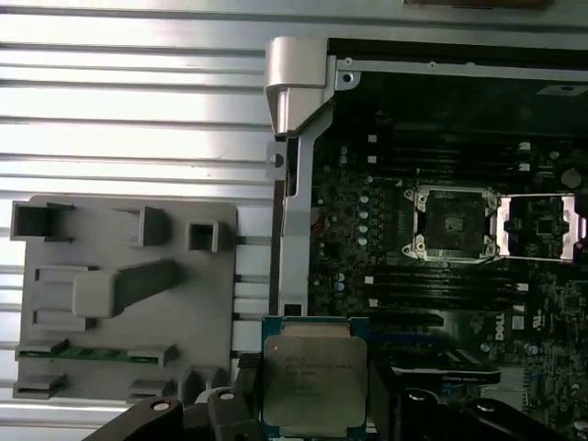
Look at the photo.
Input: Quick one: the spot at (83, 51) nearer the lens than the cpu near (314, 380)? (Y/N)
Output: N.
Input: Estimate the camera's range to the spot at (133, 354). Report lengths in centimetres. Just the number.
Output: 34.9
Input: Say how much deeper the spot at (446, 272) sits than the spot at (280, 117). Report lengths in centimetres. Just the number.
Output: 13.6
